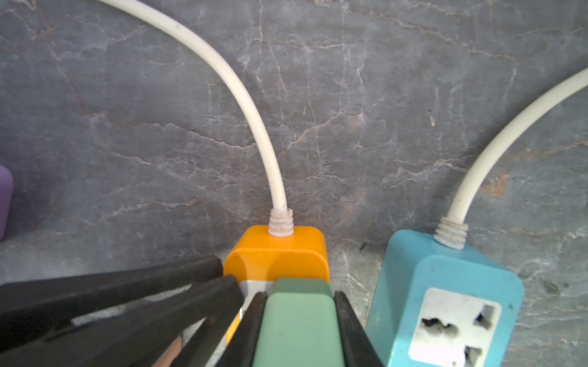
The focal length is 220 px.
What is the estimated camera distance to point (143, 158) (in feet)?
0.427

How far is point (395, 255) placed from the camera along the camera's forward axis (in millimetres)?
114

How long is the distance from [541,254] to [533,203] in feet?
0.093

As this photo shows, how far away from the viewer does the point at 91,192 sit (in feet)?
0.442

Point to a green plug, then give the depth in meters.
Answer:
(299, 330), 0.069 meters

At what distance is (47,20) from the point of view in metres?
0.124

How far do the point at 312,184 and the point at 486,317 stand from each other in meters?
0.097

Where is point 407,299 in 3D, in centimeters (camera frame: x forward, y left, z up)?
(9.8, -5.1, -4.9)

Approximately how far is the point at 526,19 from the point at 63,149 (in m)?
0.264

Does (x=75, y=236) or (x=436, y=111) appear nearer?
(x=436, y=111)

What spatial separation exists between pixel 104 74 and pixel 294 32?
0.361ft

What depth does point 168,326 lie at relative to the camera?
76mm

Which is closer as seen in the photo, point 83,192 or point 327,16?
point 327,16

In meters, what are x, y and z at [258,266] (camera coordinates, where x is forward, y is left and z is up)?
(0.100, 0.016, -0.035)

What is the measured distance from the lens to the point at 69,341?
63mm

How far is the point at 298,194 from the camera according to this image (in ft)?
0.414

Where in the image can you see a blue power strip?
(447, 306)

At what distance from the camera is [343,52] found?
0.116m
